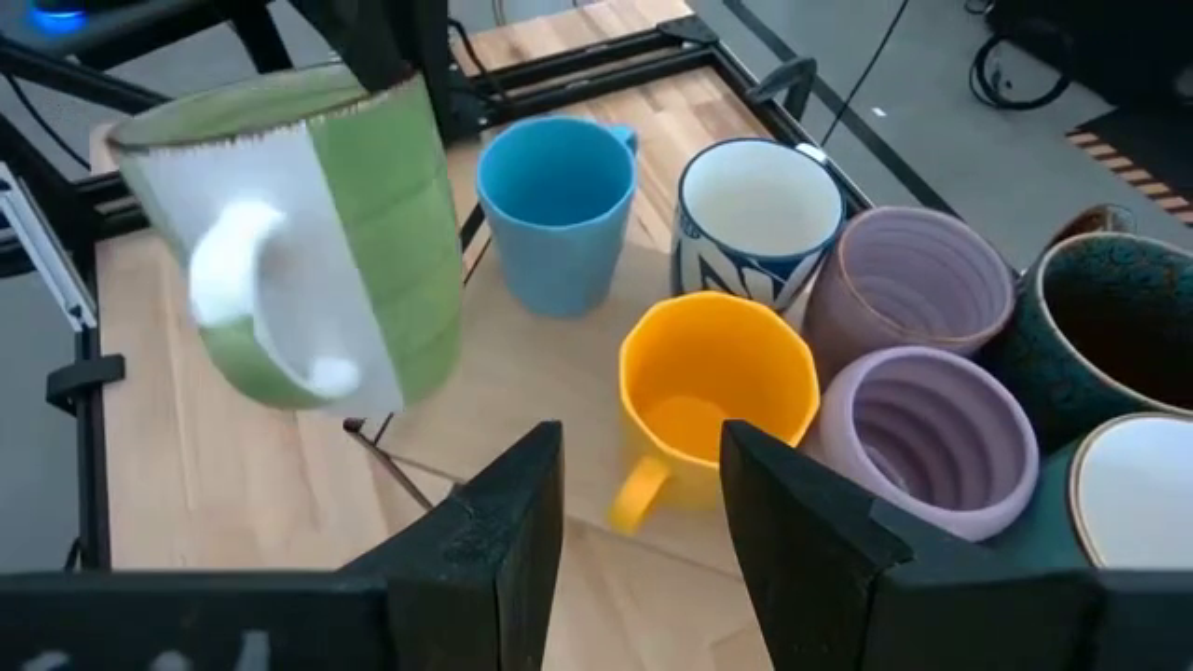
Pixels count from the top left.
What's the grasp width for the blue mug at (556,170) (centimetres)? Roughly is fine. 8
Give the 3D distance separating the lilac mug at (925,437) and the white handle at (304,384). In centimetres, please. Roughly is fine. 27
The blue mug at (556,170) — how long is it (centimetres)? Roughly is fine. 12
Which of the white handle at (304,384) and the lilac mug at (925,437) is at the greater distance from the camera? lilac mug
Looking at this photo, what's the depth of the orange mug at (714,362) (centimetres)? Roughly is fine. 32
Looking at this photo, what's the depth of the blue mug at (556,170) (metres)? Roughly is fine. 0.38
